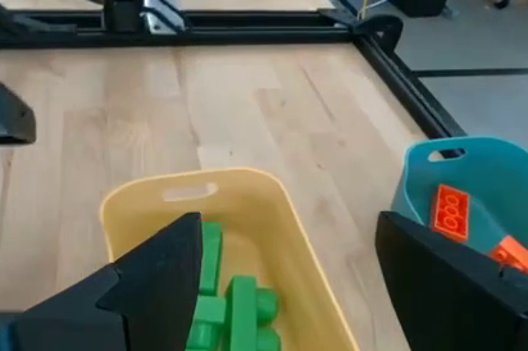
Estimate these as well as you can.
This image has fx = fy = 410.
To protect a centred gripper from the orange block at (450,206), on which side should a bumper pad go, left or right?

right

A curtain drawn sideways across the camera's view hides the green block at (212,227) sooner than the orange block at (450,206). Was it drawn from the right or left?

left

